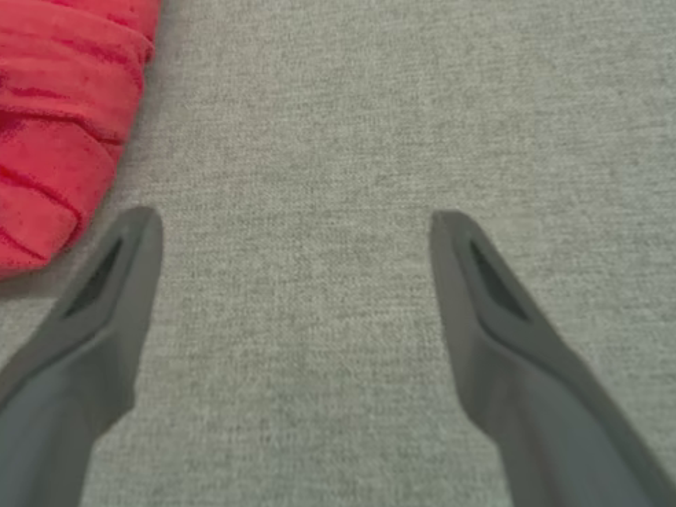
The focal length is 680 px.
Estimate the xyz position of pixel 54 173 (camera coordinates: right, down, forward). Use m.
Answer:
(-0.069, -0.019, 0.159)

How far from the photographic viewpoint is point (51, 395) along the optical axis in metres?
0.07

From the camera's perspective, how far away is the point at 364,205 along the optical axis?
167 millimetres

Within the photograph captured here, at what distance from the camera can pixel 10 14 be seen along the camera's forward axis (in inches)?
6.31

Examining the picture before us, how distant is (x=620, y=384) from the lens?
0.14m

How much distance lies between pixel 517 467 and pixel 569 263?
3.25 inches

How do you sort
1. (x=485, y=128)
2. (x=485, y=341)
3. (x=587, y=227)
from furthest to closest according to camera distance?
(x=485, y=128), (x=587, y=227), (x=485, y=341)

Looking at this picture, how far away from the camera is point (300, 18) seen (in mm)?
213

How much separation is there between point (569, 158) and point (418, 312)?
2.18 inches

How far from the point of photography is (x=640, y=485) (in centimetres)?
6.8

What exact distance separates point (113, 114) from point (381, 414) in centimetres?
10.0

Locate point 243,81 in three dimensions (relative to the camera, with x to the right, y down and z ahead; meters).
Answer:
(-0.028, -0.052, 0.198)

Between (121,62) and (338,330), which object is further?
(121,62)

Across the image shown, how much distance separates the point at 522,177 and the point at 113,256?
106mm

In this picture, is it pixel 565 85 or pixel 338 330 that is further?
pixel 565 85

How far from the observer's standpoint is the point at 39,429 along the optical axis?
69mm

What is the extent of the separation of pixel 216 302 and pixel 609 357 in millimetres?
82

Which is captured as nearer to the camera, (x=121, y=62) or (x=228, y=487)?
(x=228, y=487)

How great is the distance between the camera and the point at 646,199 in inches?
6.28

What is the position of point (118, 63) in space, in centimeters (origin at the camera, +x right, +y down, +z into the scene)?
(-5.9, -5.1, 17.6)

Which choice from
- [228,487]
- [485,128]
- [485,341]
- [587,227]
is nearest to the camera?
[485,341]

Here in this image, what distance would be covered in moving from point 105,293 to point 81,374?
0.01 m

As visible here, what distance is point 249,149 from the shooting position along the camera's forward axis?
0.595 feet
